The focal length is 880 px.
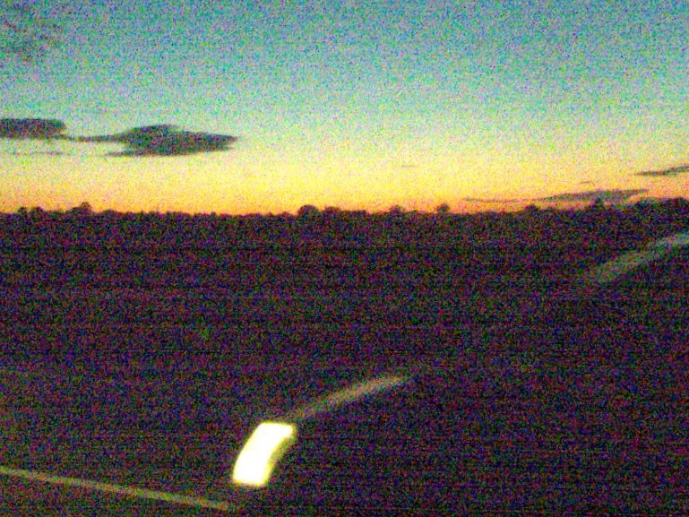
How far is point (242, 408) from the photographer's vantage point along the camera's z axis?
855cm

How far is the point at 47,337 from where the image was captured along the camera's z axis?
48.9 ft

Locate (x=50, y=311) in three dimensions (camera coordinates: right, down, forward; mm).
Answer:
(-5438, 945, 15622)

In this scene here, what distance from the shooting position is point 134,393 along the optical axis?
30.0 ft

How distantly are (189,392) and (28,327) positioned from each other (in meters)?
7.78

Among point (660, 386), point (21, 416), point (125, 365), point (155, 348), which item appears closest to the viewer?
point (660, 386)

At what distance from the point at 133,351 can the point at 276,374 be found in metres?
3.10

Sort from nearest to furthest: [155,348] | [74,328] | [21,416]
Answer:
1. [21,416]
2. [155,348]
3. [74,328]

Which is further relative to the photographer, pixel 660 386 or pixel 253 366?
pixel 253 366

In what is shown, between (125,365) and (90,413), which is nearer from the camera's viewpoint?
(90,413)

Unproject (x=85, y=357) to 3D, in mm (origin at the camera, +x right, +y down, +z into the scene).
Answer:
(-3718, 1374, 12184)

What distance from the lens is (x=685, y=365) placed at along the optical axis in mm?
3124

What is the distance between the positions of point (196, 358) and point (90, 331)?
387 cm

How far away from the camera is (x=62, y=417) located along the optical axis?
7764 mm

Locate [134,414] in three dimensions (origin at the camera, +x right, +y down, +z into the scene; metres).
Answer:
(-1.98, 1.41, 8.05)

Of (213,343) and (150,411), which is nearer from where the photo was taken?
(150,411)

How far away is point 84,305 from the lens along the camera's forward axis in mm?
15612

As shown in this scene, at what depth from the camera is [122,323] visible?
53.4 feet

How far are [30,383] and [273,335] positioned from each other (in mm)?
5237

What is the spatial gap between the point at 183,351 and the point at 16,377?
3.37m

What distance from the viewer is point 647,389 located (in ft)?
10.2

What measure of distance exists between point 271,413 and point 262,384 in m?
1.65

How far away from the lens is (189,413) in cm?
821
